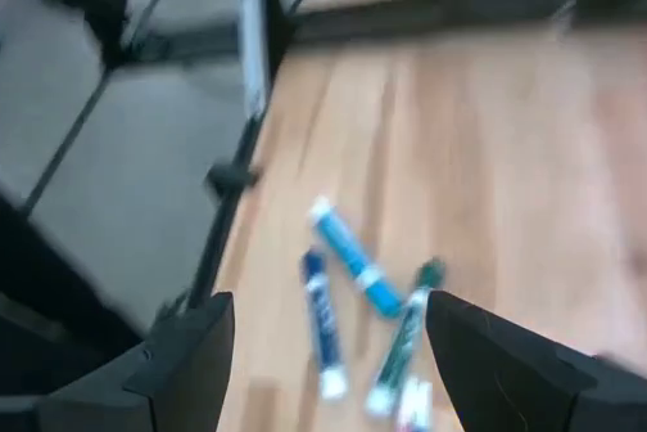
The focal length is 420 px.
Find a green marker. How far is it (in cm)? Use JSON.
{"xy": [384, 394], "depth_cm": 27.6}
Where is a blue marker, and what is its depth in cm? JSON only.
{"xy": [330, 225], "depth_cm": 35.7}
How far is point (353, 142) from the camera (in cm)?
42.4
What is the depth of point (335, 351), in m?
0.30
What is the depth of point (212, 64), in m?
0.55
